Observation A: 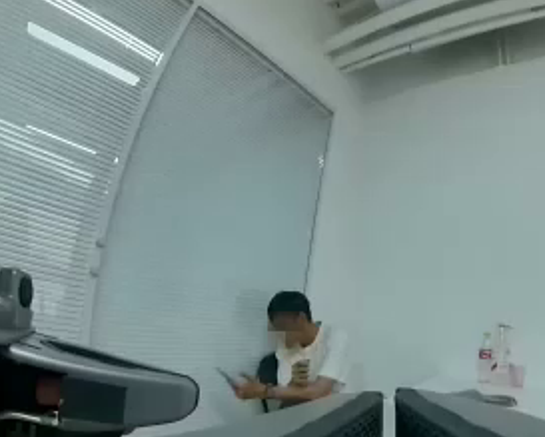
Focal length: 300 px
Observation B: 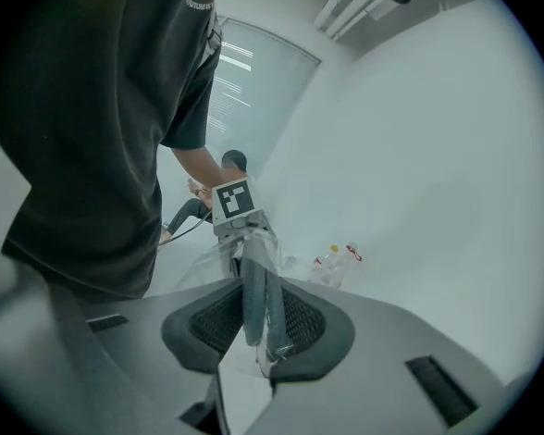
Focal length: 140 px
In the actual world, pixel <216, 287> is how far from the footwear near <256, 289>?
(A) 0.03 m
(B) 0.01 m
A
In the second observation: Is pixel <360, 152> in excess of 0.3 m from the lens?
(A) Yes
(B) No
A
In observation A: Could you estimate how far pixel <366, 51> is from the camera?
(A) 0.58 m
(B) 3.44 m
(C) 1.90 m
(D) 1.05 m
C
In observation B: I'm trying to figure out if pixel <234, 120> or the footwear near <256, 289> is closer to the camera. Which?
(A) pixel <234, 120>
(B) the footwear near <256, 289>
B
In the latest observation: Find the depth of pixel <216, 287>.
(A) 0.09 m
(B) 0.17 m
A
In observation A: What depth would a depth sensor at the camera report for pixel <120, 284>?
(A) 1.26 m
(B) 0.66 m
A
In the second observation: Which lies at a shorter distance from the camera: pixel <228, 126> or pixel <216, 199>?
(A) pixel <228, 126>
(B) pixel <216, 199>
B
